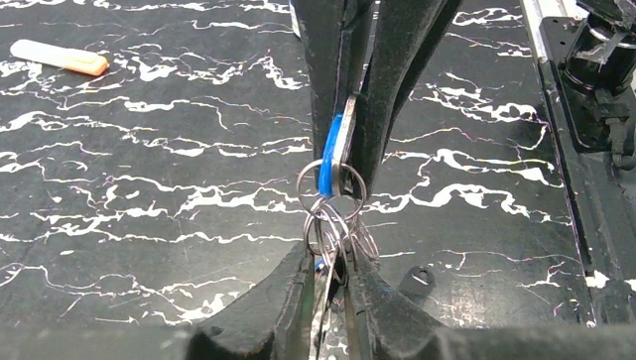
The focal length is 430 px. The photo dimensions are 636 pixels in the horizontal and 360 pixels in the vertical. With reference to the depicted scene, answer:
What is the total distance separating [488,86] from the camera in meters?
0.44

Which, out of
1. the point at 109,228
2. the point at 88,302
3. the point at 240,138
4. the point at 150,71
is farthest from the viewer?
the point at 150,71

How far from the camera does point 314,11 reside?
3.82 inches

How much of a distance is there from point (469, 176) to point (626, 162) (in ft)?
0.43

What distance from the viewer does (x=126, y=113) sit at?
444mm

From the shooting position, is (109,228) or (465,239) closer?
(465,239)

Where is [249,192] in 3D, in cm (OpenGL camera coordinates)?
(-5.9, -1.2, -37.7)

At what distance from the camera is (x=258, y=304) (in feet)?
0.29

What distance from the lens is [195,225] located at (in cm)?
36.1

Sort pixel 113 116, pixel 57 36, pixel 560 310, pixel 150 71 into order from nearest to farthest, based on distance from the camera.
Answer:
pixel 560 310 < pixel 113 116 < pixel 150 71 < pixel 57 36

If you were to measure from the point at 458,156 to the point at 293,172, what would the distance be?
152 millimetres

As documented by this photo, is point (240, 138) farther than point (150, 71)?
No

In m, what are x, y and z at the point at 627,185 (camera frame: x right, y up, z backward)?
(0.270, -0.005, -0.360)

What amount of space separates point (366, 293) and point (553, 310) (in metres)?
0.27

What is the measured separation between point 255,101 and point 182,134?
0.08 metres

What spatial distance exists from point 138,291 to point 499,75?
0.40m

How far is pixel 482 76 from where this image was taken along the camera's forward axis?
1.476 feet

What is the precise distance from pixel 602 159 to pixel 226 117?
0.36 meters

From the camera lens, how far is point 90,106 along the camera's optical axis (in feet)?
1.49

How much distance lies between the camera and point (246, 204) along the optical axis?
370 millimetres

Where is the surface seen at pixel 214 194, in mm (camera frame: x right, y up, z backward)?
(-90, -13, -378)

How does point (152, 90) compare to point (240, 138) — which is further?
point (152, 90)

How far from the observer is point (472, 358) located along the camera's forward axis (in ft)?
0.10
